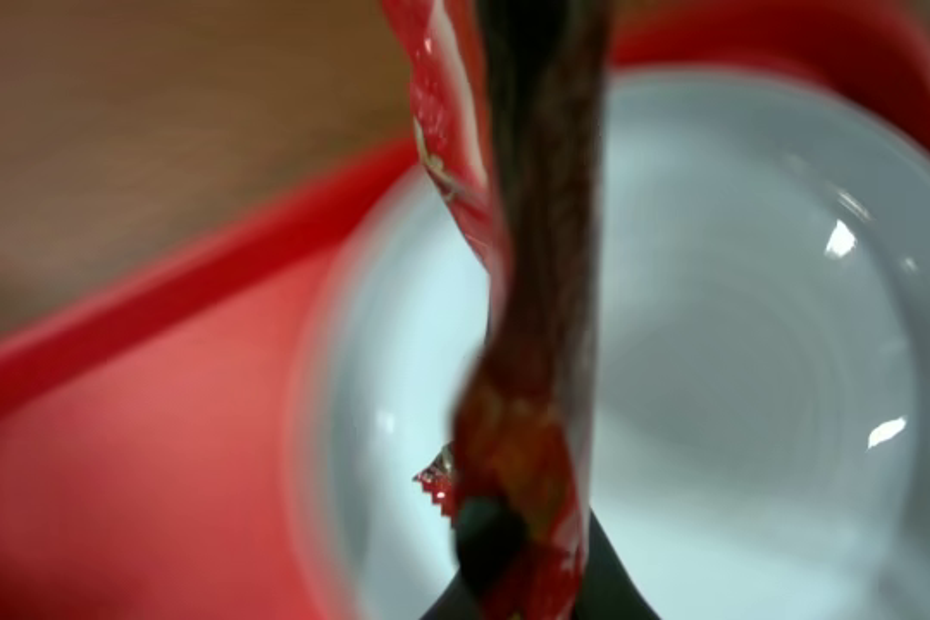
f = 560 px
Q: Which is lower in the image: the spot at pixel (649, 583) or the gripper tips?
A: the spot at pixel (649, 583)
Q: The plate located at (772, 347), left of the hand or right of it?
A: right
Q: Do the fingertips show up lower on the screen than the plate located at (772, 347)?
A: yes
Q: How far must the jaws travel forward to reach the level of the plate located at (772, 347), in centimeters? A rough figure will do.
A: 6
